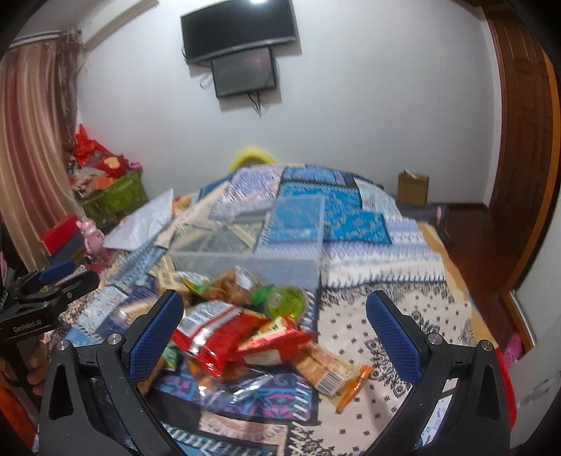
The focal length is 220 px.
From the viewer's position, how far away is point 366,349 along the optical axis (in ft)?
0.67

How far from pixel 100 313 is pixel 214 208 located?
40.1cm

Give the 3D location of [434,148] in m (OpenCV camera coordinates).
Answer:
(1.198, -0.630, 1.197)

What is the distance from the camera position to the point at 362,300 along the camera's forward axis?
28.0 cm

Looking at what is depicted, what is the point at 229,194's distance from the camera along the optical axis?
2.002 ft

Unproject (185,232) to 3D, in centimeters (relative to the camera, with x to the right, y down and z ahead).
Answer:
(-22.7, 0.0, 52.3)

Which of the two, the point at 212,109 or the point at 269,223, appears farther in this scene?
the point at 212,109

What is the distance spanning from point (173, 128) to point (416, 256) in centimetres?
165.5

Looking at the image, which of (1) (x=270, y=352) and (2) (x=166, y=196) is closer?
(1) (x=270, y=352)

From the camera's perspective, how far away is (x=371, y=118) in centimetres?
118.6

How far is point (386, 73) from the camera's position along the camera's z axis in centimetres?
98.2

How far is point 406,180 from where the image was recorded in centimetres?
111.6

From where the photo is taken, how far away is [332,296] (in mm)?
305

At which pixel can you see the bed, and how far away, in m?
(348, 319), 0.241 m

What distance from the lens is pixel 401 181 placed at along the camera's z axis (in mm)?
1141

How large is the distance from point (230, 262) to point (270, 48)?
4.349 ft

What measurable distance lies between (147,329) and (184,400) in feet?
0.61

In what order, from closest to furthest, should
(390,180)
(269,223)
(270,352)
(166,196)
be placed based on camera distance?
(270,352), (269,223), (166,196), (390,180)
